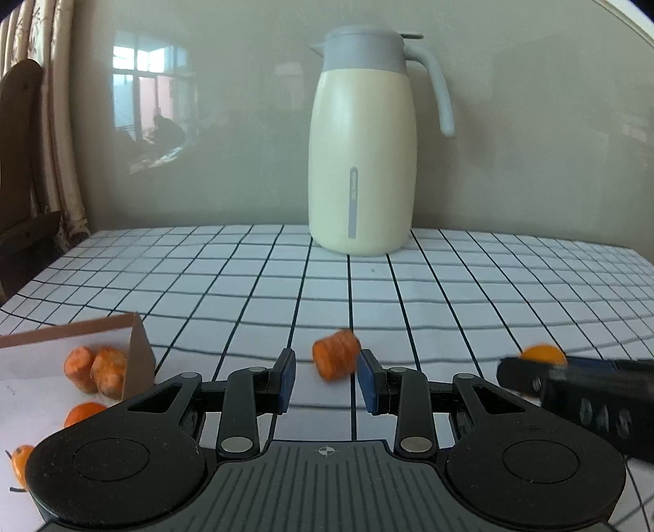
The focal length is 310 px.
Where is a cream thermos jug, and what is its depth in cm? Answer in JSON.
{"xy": [362, 143], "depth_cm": 29.4}
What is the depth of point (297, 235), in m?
0.415
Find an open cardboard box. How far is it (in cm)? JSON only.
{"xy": [137, 360], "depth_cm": 15.5}
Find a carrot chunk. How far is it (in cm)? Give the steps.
Position in the image: (336, 360)
Edges: (329, 335), (347, 376)
Size in the image = sqrt((347 - 329)^2 + (376 - 335)^2) = 45 px
Actual size: about 3.0 cm
Distance = focal length * actual size / size in the image = 310 * 3.0 / 45 = 20.7 cm
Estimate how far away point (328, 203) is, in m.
0.335
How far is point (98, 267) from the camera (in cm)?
33.4
